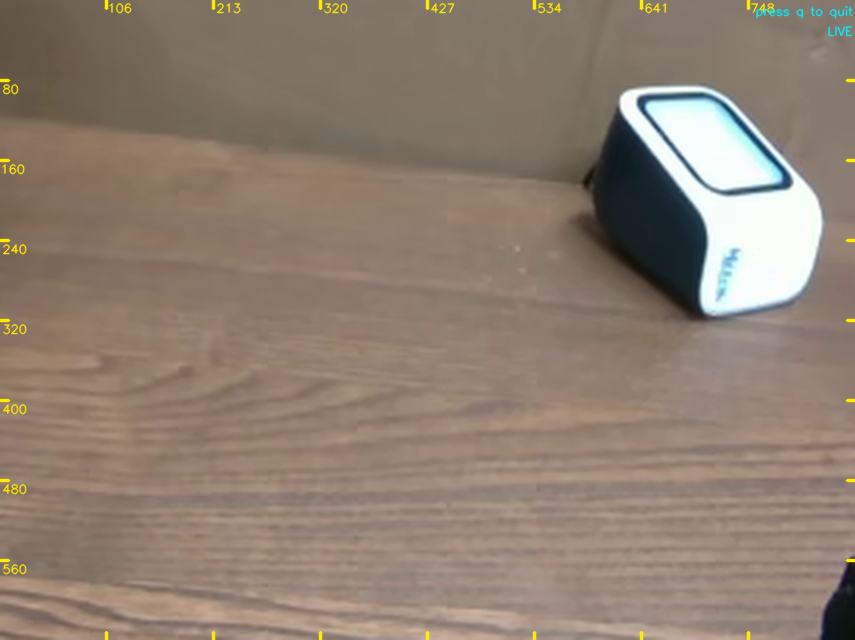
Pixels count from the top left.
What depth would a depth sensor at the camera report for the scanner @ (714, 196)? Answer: approx. 47.9 cm
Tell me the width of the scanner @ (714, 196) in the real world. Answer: approx. 10.2 cm
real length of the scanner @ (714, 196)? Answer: approx. 14.6 cm
